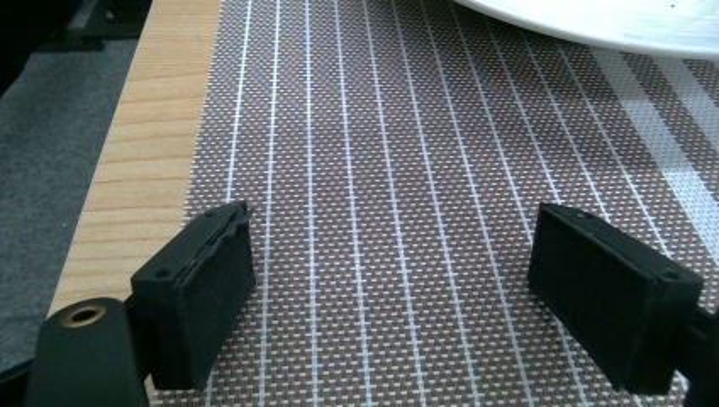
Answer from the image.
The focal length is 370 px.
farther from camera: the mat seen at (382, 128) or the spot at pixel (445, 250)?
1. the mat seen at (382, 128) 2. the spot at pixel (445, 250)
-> 1. the mat seen at (382, 128)
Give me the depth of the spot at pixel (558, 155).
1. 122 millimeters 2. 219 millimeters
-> 1. 122 millimeters
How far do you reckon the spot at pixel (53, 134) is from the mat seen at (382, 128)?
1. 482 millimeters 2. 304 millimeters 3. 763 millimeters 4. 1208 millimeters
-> 4. 1208 millimeters
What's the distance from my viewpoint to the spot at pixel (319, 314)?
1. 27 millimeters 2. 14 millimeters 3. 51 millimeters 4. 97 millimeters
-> 4. 97 millimeters
